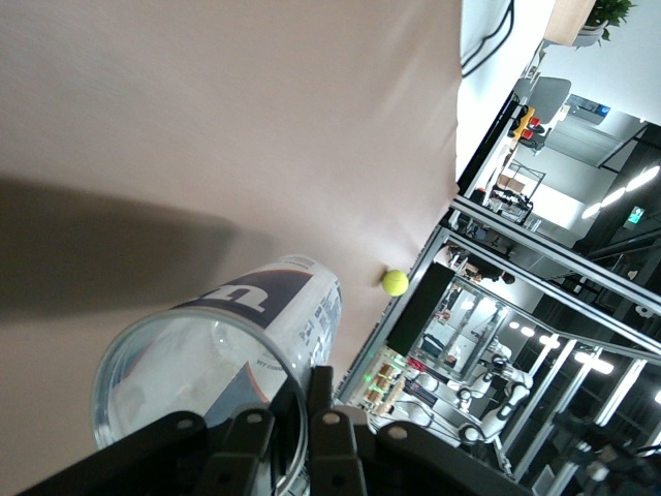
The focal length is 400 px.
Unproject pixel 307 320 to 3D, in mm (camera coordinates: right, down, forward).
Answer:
(-11, 29, 169)

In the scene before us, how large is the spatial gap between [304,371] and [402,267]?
1.10m

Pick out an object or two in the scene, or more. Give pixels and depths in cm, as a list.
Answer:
- label (242, 299): 15.4 cm

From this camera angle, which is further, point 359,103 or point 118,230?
point 359,103

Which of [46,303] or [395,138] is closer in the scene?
[46,303]

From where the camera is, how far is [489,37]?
688 millimetres

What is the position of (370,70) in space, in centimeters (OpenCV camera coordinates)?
(3.6, -17.7, 38.8)

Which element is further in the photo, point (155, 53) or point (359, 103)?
point (359, 103)

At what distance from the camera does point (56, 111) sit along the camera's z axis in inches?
6.61

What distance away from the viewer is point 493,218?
52.62 inches

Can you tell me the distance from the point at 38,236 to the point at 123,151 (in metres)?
0.06

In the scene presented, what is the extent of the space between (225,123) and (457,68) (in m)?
0.50

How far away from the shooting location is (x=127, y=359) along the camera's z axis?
15.4cm

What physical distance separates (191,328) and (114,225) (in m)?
0.08

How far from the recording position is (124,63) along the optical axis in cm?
18.2

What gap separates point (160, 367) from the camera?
17.4 centimetres

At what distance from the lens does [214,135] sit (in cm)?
25.5

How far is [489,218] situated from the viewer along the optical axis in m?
1.34
